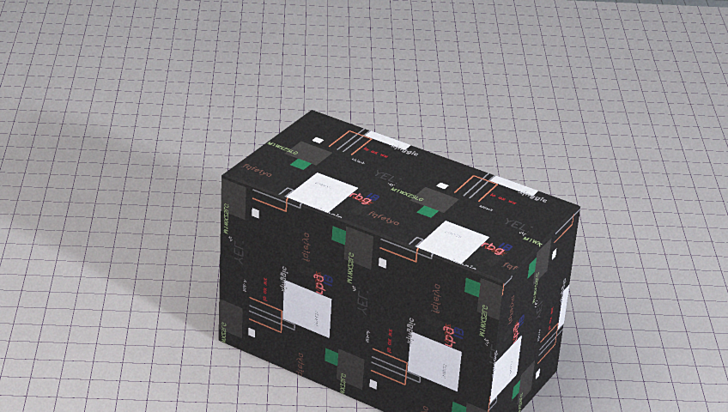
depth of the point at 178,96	93.6 centimetres
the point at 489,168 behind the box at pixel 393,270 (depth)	20.0 centimetres
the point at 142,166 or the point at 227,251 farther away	the point at 142,166
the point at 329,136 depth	74.8 centimetres
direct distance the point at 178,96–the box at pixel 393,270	27.7 centimetres
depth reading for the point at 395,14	102.9 centimetres
